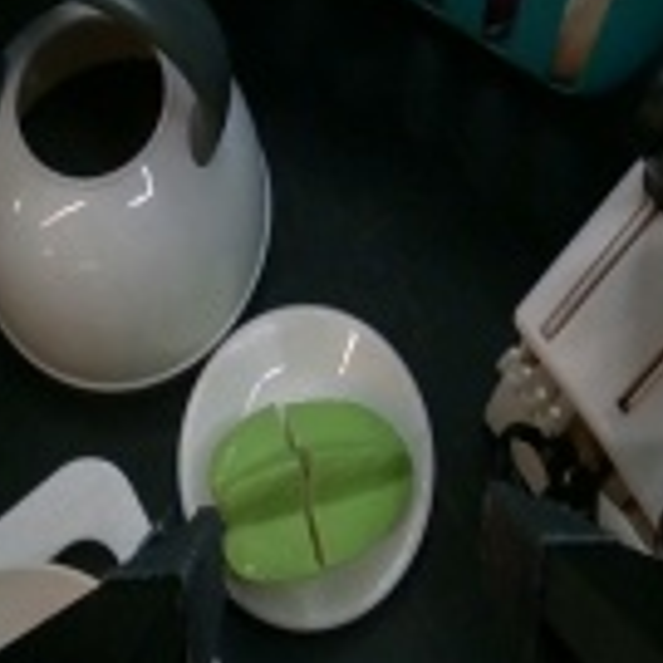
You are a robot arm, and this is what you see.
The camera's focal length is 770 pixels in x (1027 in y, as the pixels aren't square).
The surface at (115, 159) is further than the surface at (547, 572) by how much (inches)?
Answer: 8.7 in
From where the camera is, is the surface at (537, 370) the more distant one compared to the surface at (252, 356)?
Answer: Nope
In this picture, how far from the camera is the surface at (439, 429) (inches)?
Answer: 12.2 in
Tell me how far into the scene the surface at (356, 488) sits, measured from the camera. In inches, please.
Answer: 10.6 in
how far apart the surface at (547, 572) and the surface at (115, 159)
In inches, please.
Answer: 10.5 in
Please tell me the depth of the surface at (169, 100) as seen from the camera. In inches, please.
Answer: 10.7 in
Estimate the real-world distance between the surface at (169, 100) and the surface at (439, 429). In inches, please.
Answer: 5.4 in
